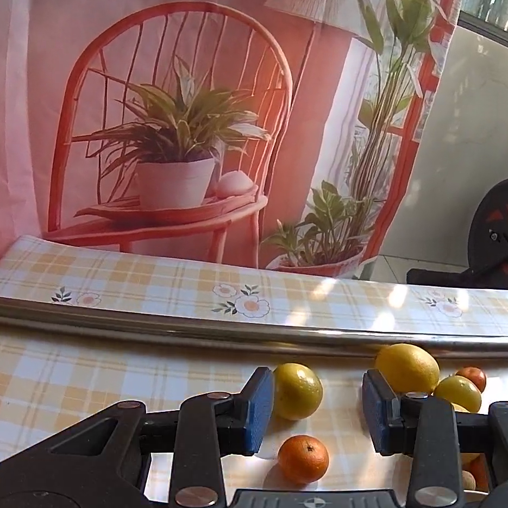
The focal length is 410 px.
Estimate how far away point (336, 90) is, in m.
0.74
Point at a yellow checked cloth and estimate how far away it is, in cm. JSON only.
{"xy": [52, 381], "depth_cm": 28.9}
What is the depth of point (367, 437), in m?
0.33
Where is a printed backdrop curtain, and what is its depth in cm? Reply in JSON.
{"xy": [171, 77], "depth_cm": 50.4}
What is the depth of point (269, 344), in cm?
37.7
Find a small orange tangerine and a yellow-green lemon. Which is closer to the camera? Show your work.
Small orange tangerine: at (303, 458), depth ≈ 27.0 cm
Yellow-green lemon: at (298, 390), depth ≈ 31.0 cm
Depths: 27.0 < 31.0
Closer: small orange tangerine
